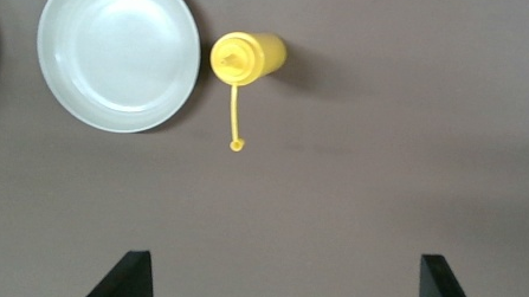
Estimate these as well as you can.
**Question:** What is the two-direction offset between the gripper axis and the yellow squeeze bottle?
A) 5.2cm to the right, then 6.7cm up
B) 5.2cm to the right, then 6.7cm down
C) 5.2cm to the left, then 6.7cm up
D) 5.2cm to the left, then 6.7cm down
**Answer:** C

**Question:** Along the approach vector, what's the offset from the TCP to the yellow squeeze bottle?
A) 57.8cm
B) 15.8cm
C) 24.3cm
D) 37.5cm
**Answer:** C

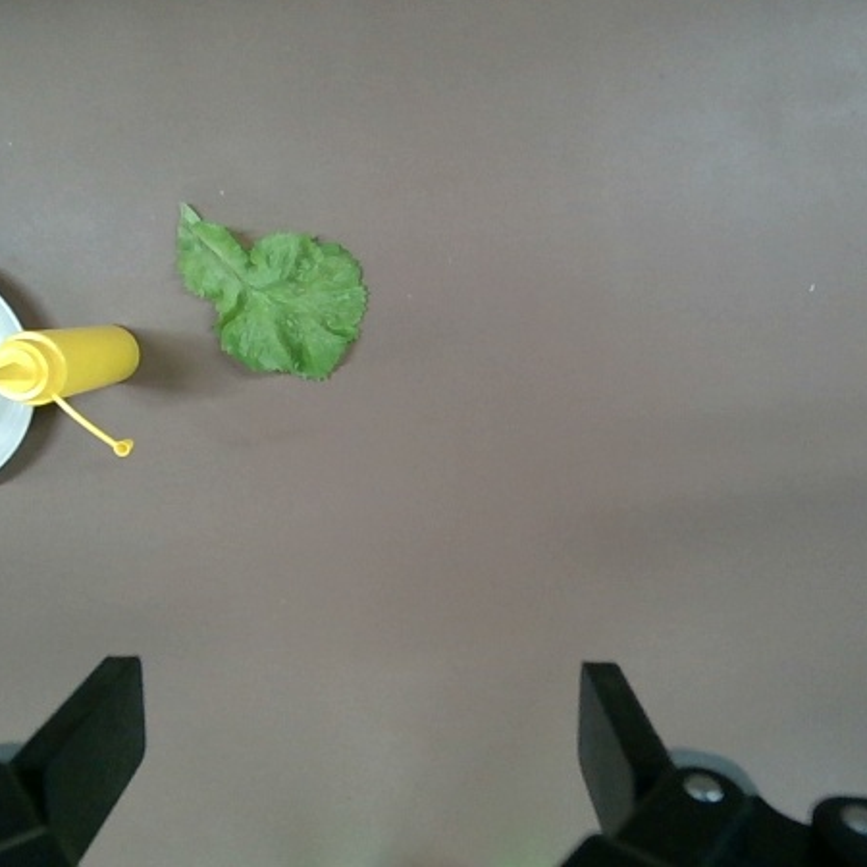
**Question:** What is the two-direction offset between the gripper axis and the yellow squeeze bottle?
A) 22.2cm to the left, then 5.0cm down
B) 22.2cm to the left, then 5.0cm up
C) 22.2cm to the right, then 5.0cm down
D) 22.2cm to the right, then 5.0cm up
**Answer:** B

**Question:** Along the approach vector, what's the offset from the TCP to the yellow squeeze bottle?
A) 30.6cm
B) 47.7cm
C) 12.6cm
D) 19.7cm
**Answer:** A

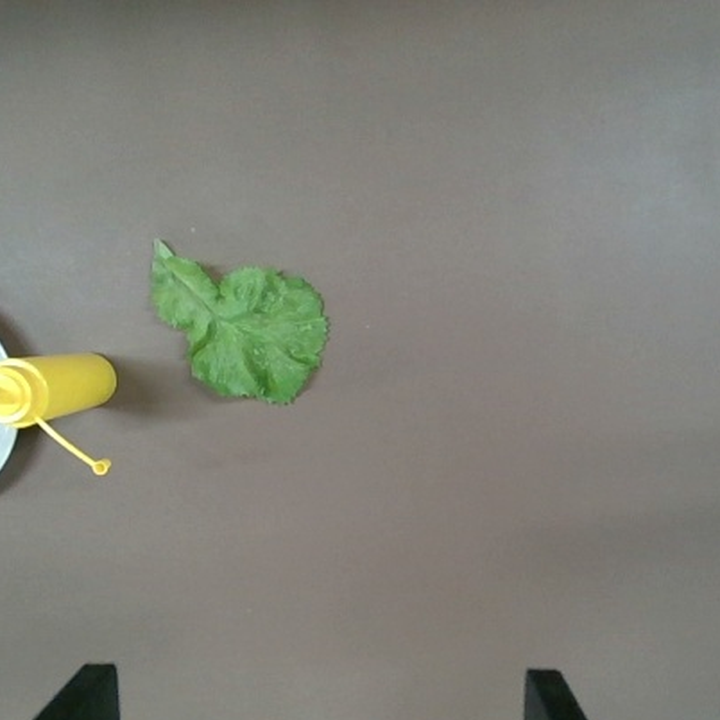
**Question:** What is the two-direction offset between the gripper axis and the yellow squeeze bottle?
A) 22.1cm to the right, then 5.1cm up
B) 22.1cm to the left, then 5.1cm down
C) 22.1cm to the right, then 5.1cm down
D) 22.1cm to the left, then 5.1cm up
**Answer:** D

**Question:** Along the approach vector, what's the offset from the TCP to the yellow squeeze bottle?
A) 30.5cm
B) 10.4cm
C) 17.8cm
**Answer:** A

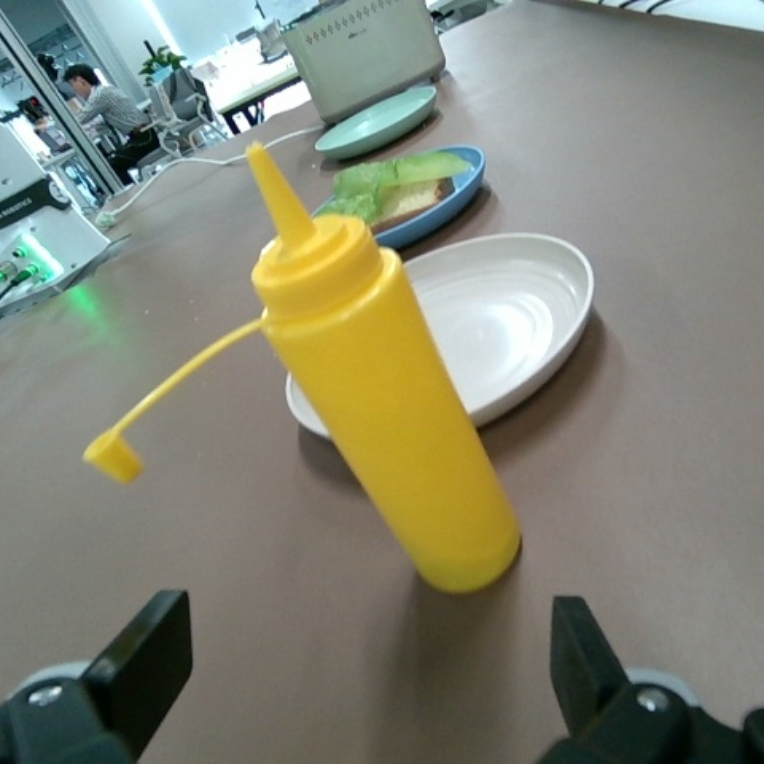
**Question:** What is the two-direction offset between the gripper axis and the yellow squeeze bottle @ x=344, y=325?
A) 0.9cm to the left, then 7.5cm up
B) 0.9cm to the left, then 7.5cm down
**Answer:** A

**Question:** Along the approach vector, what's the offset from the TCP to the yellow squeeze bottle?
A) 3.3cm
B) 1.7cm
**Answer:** B

